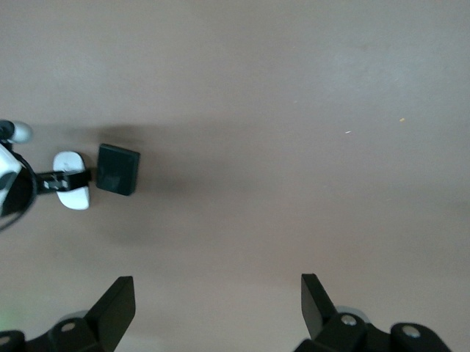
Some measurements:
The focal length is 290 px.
How much jaw opening does the black phone require?
About 7.1 cm, judging by the image.
